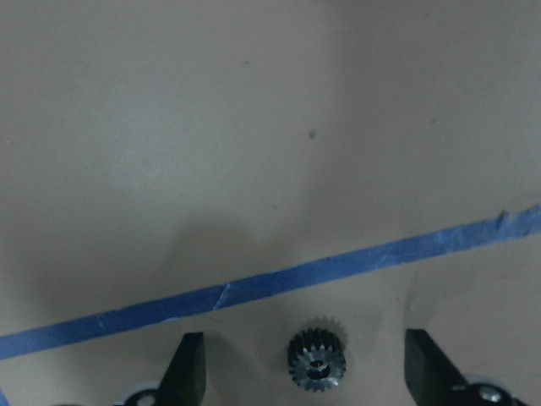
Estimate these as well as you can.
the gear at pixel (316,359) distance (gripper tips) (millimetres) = 13
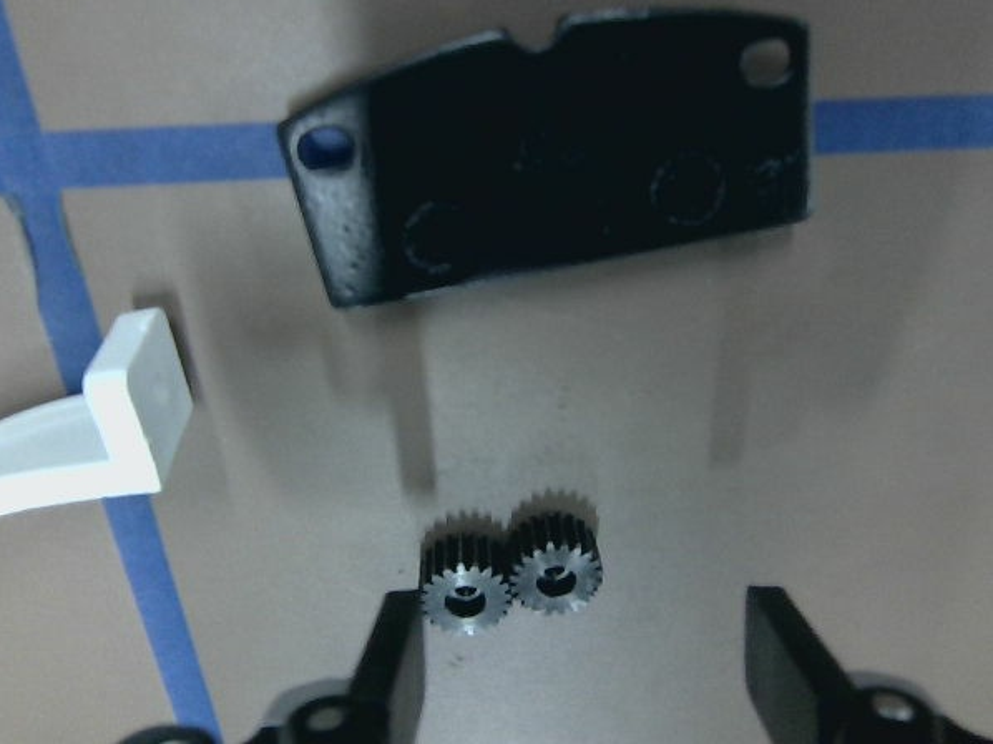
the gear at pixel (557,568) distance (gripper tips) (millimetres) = 18
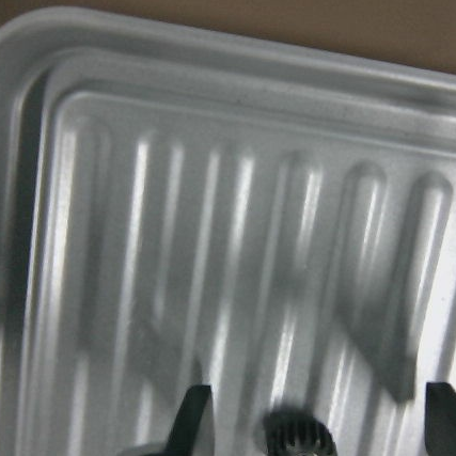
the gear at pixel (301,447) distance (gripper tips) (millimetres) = 15
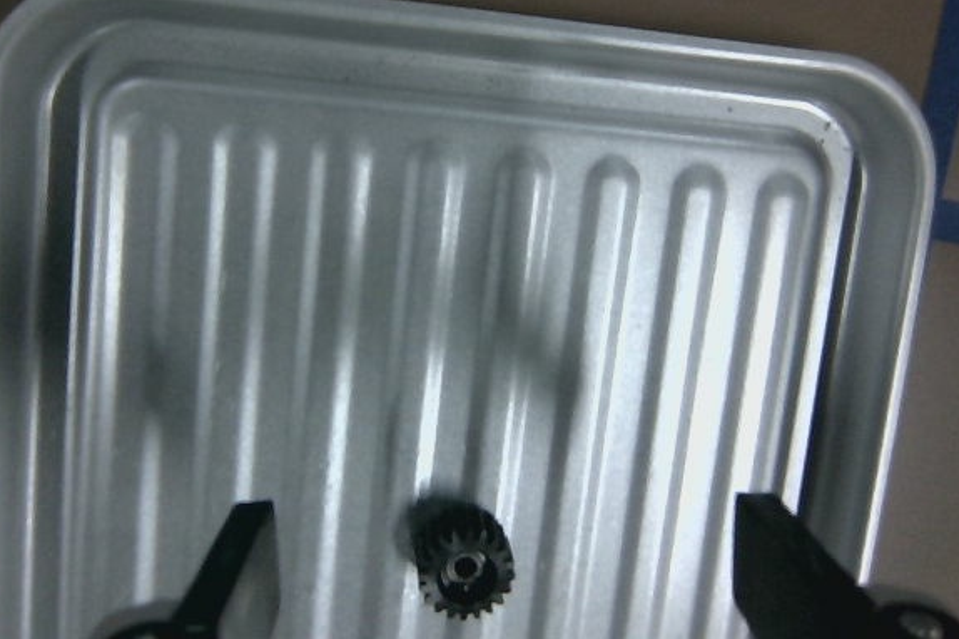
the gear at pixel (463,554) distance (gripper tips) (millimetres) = 19
